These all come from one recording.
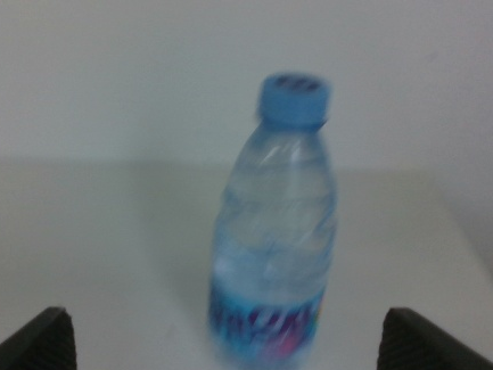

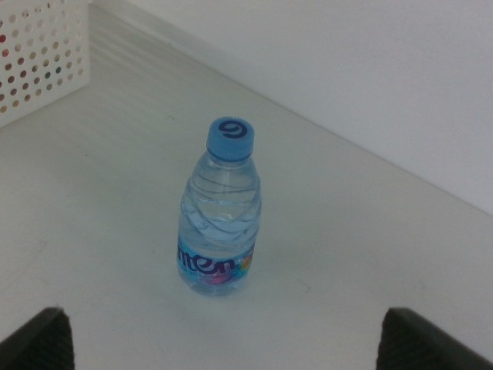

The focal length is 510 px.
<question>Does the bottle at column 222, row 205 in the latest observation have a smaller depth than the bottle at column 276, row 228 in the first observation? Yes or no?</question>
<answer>No.</answer>
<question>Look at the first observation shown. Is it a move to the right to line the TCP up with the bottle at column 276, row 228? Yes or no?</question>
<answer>Yes.</answer>
